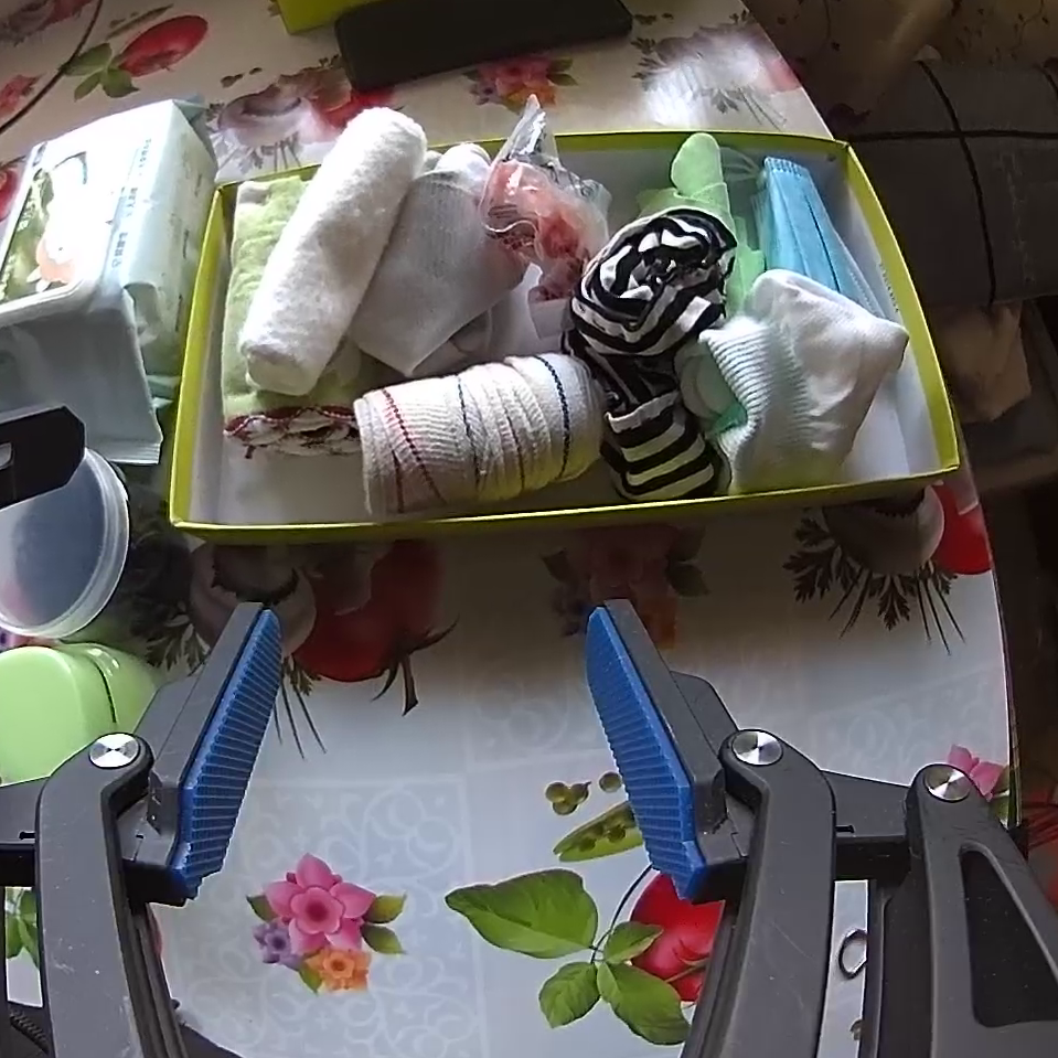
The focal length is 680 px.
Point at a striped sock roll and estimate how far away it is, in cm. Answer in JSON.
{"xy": [652, 320], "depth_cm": 19.5}
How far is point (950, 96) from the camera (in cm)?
42.6
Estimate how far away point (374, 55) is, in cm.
33.0
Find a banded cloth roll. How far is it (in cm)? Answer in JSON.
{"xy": [487, 441], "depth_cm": 20.5}
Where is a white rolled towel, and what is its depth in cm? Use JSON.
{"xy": [321, 243], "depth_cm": 20.5}
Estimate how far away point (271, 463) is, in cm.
25.8
